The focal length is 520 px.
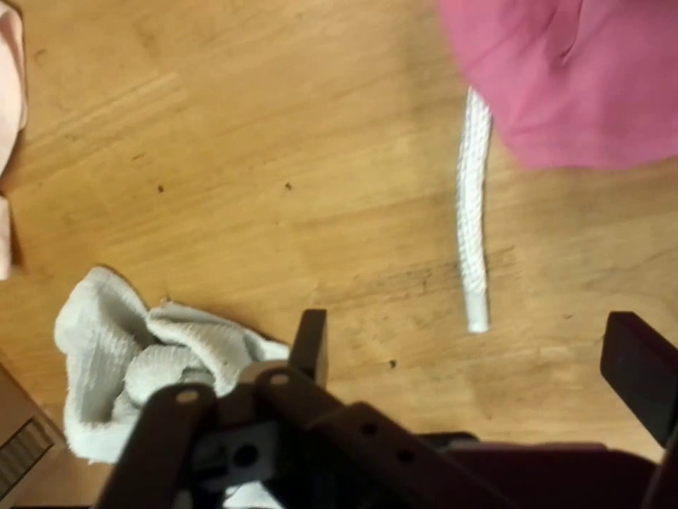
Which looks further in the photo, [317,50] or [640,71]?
[317,50]

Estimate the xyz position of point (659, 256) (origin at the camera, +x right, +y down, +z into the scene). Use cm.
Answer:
(17.2, 0.1, 27.0)

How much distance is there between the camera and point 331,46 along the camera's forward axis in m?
0.27

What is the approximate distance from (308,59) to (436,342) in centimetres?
19.4

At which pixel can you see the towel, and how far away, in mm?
(102, 367), 377 mm

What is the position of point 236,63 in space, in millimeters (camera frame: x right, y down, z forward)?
(-57, -106, 293)

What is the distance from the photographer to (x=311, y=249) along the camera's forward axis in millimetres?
340

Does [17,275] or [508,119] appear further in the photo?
[17,275]

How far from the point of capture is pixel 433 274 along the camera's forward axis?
320mm

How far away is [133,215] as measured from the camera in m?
0.37

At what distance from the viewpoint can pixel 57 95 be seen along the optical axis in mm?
342

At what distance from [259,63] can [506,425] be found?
0.29 m

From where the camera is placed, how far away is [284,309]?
37.3 cm

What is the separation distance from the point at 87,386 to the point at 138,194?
5.41 inches

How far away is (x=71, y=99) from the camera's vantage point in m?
0.34

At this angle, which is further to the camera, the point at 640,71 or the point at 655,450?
the point at 655,450

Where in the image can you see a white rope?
[473,212]

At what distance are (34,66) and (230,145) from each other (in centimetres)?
13.5

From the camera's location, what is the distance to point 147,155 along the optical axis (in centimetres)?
34.4
